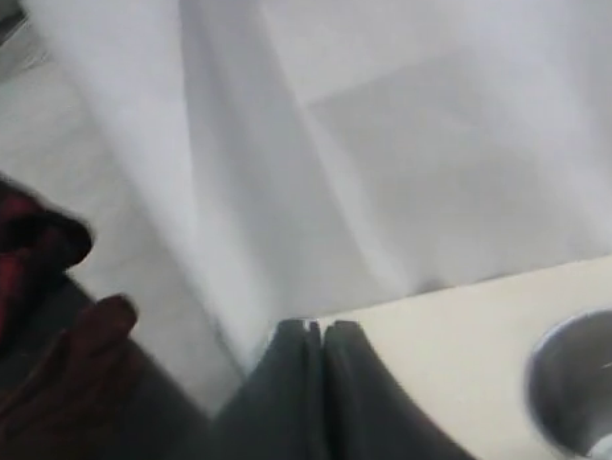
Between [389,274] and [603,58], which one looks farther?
[389,274]

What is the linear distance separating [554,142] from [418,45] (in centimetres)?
12.4

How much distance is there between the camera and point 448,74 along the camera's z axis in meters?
0.421

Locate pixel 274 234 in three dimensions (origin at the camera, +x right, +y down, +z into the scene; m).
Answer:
(-0.026, 0.004, 0.526)

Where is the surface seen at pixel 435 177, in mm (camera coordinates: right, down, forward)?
(96, -39, 478)

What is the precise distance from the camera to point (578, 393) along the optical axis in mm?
385

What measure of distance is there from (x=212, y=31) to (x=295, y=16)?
5.4cm

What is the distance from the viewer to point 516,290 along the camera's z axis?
546 millimetres

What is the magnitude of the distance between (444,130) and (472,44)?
65 mm

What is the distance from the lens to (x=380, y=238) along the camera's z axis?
1.713 feet

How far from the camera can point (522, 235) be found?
0.511m

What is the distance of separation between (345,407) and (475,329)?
47.6 cm

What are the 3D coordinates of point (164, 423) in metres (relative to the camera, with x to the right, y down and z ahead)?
(-0.098, 0.134, 0.458)

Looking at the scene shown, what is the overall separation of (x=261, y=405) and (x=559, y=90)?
39.7 centimetres

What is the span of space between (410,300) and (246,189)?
0.637 ft

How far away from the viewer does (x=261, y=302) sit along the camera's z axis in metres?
0.571

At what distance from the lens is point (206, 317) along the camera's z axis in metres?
0.557

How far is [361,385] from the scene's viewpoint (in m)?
0.090

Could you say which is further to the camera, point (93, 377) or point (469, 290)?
point (469, 290)

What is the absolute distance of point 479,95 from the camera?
43.0cm
